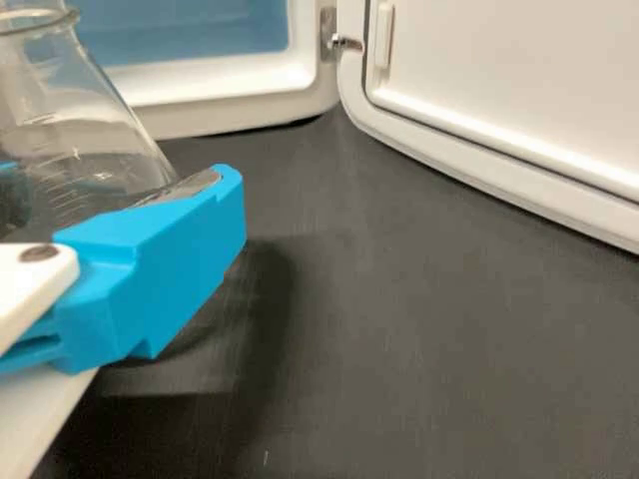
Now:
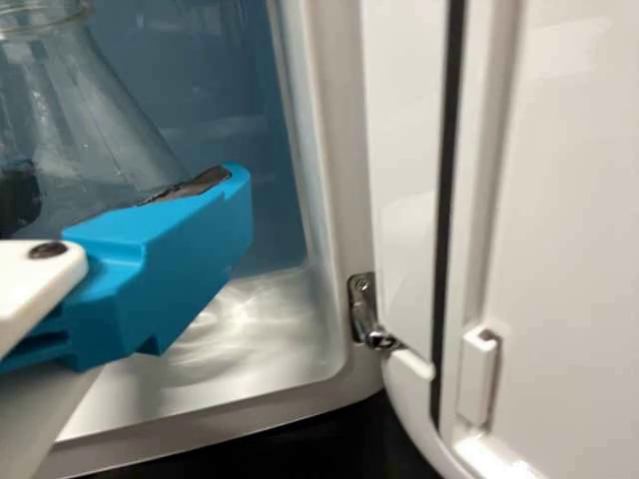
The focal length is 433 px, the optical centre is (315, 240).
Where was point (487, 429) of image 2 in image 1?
[388, 74]
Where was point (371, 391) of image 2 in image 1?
[331, 103]
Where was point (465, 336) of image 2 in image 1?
[379, 6]
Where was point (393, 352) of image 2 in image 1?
[343, 52]
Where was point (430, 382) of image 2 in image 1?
[362, 57]
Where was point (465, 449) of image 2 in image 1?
[377, 94]
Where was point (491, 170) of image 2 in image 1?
out of view
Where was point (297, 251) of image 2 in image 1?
[282, 43]
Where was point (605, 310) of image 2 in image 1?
out of view
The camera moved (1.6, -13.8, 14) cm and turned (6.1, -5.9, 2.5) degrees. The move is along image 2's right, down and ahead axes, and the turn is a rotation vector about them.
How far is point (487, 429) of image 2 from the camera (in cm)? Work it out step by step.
Match in image 1: (388, 74)
Lens distortion: small
With the camera's turn undone = (388, 74) rotated by (-6.1, 5.9, -2.5) degrees = (425, 118)
Parallax in y = 118 - 429 = -311 px
Pixels from centre = 118 - 240 = -122 px
Depth = (focal length * move down - pixels from centre * move ahead) / parallax = (433 * (-13.8) - (-122) * 14) / (-311) = (-5975.4 - (-1708)) / (-311) = -4267.4 / (-311) = 13.7 cm
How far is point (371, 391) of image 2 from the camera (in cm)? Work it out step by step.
Match in image 1: (331, 103)
Lens distortion: small
With the camera's turn undone = (331, 103) rotated by (-6.1, 5.9, -2.5) degrees = (370, 150)
Parallax in y = 150 - 391 = -241 px
Pixels from centre = 150 - 240 = -90 px
Depth = (focal length * move down - pixels from centre * move ahead) / parallax = (433 * (-13.8) - (-90) * 14) / (-241) = (-5975.4 - (-1260)) / (-241) = -4715.4 / (-241) = 19.6 cm
